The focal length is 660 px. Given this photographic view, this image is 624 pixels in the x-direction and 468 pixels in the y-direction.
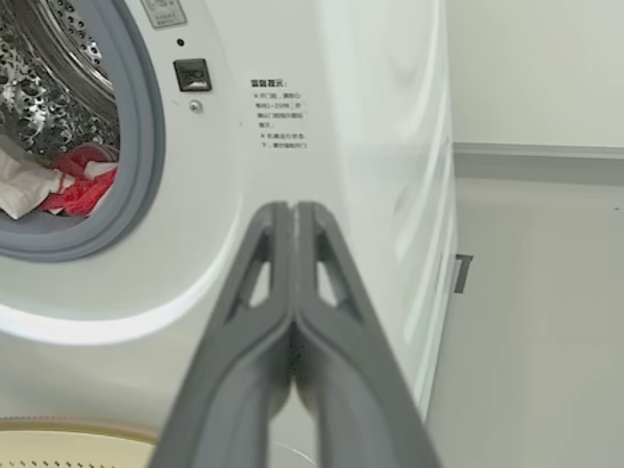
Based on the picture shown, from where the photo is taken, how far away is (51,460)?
22.76 inches

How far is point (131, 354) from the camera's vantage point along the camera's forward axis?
50.9 cm

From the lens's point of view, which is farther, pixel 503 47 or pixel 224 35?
pixel 503 47

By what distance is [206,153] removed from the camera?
40.3 centimetres

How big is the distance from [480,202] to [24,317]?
0.696 m

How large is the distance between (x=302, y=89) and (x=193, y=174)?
0.106 m

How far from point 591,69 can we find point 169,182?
63.3cm

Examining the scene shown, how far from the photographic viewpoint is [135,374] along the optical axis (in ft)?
1.721

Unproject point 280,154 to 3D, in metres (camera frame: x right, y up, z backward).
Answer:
(-0.019, 0.046, -0.371)

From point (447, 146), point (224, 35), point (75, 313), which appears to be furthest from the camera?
point (447, 146)

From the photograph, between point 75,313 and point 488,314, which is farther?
point 488,314

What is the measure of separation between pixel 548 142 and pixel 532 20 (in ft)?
0.583

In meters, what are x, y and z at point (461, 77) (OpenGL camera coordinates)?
(0.199, 0.214, -0.895)

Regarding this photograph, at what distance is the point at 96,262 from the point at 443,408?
391mm

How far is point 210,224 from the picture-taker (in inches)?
16.98

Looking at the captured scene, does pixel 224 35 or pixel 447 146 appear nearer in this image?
pixel 224 35

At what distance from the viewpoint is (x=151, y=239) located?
0.460m

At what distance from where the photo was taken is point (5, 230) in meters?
0.512

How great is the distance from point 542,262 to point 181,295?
55.4cm

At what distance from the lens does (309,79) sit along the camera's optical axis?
344 mm

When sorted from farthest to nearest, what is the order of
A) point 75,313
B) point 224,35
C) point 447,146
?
point 447,146 → point 75,313 → point 224,35

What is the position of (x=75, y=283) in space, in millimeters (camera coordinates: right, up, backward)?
(-191, -39, -512)

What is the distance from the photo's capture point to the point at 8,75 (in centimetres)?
63.6
